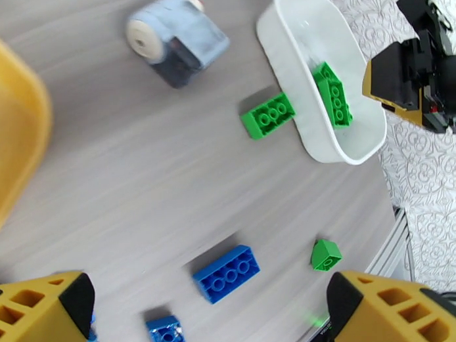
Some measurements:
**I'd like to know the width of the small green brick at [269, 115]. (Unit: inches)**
1.3 inches

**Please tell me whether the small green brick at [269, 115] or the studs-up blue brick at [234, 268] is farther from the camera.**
The small green brick

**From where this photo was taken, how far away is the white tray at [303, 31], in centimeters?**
38.8 centimeters

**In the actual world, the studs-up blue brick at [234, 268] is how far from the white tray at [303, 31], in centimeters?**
36.6 centimeters

